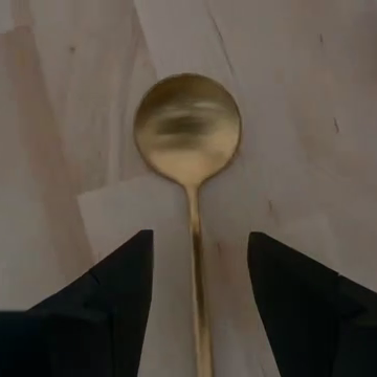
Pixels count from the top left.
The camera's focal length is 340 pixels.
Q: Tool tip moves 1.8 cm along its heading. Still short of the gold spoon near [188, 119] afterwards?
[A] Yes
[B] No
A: A
